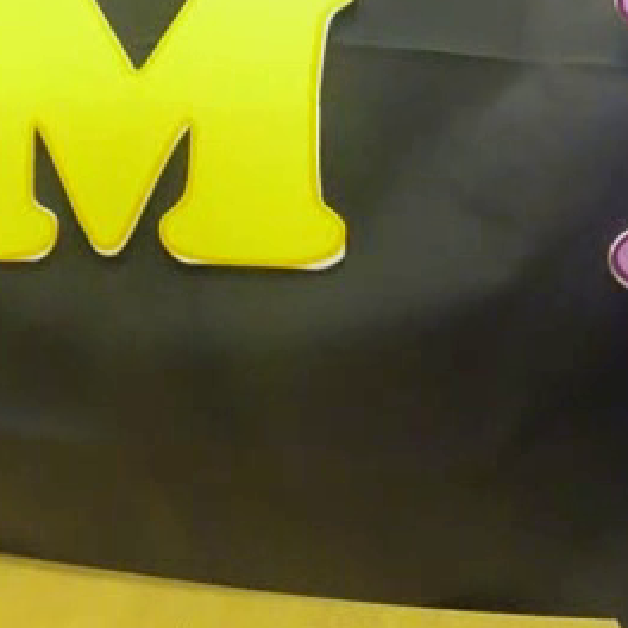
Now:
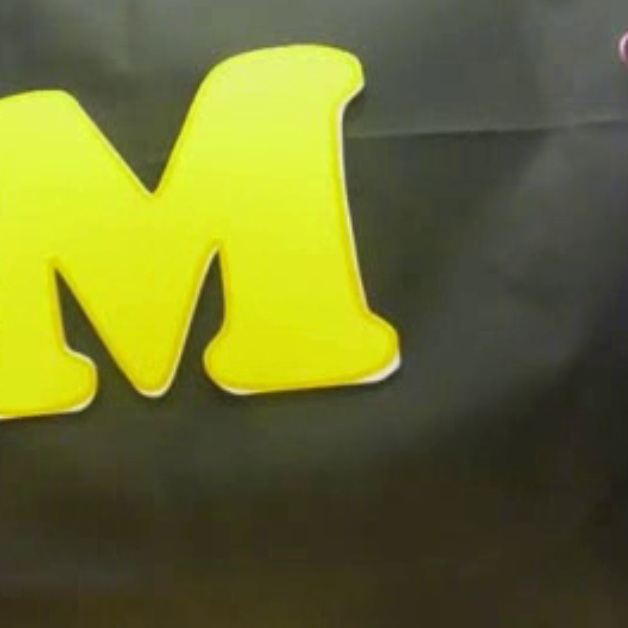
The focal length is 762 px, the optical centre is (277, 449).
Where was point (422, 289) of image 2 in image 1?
[377, 191]
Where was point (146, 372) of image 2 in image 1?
[103, 232]
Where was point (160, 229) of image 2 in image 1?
[139, 103]
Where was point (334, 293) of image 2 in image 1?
[292, 182]
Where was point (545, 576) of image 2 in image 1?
[454, 491]
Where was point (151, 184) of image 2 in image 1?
[138, 62]
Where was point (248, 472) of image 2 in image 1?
[185, 341]
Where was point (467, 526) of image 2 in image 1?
[383, 428]
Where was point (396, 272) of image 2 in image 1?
[355, 172]
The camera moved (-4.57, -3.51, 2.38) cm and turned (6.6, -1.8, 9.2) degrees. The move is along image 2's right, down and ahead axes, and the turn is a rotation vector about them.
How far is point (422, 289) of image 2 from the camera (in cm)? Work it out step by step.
Match in image 1: (377, 191)
Lens distortion: too large to triangulate
Depth ≈ 55.3 cm
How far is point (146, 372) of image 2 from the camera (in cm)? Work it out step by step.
Match in image 1: (103, 232)
Lens distortion: too large to triangulate
Depth ≈ 59.5 cm
